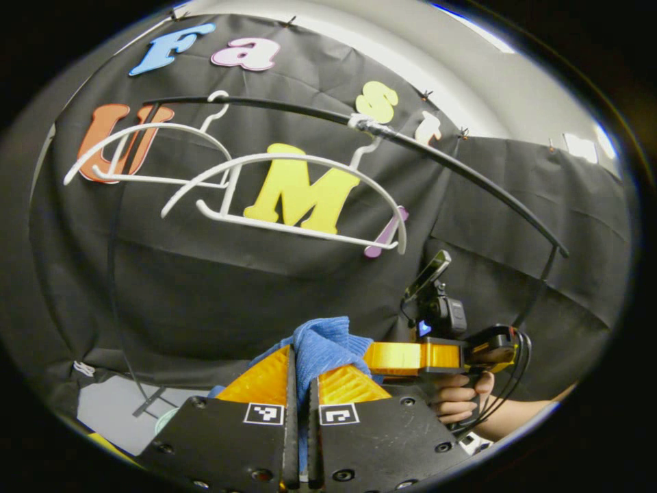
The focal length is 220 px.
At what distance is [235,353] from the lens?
0.743 meters

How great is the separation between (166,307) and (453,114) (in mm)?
1544

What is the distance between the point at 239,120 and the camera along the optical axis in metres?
0.477

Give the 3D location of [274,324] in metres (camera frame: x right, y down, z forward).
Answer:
(-0.204, 0.340, 0.773)

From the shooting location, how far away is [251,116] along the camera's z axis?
1.599 ft

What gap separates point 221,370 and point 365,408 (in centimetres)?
99.4

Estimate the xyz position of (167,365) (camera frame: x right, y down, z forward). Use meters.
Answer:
(-0.671, 0.581, 0.608)

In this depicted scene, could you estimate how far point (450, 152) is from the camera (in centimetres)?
80.6

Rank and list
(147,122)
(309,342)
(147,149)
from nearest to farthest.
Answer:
1. (309,342)
2. (147,122)
3. (147,149)

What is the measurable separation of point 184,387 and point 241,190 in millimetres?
1025

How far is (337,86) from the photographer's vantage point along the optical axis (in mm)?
568

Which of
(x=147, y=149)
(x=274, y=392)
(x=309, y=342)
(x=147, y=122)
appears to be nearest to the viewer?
(x=274, y=392)

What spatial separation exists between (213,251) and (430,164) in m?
0.913

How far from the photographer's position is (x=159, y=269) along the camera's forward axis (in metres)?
0.513

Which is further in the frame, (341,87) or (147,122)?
(341,87)

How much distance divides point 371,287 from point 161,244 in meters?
0.798

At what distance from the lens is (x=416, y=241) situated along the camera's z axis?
0.932 m

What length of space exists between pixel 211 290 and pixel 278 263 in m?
0.246

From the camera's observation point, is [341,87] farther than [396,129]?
No

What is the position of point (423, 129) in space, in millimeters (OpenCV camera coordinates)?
(429, -570, 758)

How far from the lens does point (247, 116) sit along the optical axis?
1.579ft

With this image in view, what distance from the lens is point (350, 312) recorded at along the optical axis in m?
0.901

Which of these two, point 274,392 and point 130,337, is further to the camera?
point 130,337
